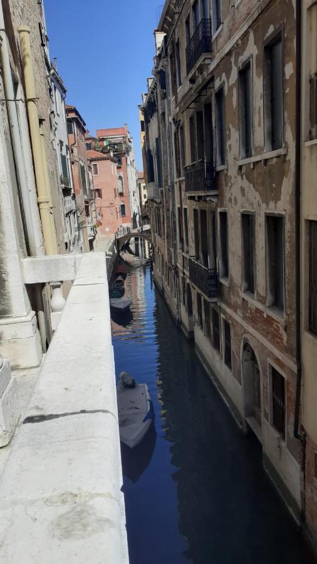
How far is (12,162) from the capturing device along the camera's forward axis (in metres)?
5.08

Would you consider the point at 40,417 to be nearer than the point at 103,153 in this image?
Yes

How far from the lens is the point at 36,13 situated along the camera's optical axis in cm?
1128

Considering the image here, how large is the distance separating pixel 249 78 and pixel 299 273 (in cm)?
459

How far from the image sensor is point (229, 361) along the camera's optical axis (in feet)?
40.3

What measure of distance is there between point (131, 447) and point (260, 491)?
10.9 feet

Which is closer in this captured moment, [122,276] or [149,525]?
[149,525]

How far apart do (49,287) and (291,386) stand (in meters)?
4.58

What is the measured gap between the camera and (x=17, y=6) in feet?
22.4

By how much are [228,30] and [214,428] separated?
32.8 ft

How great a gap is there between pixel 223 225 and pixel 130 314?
1454cm

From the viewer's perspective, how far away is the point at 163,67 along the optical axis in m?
20.1

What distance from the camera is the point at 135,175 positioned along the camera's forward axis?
72.1 m

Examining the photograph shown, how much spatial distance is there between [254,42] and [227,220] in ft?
14.2

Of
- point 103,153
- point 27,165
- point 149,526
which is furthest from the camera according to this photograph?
point 103,153

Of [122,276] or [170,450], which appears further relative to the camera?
[122,276]

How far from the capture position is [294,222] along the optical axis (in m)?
6.96

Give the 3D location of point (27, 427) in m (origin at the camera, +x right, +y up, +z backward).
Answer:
(-0.51, -0.57, -1.67)

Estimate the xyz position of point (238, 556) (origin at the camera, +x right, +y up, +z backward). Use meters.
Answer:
(1.45, -4.98, -7.78)

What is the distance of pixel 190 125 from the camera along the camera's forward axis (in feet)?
50.0

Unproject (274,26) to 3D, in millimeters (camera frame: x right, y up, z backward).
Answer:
(1930, 4273, -7160)

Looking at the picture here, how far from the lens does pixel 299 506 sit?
769 cm

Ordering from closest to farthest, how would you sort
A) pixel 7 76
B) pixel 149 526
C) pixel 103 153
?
pixel 7 76
pixel 149 526
pixel 103 153
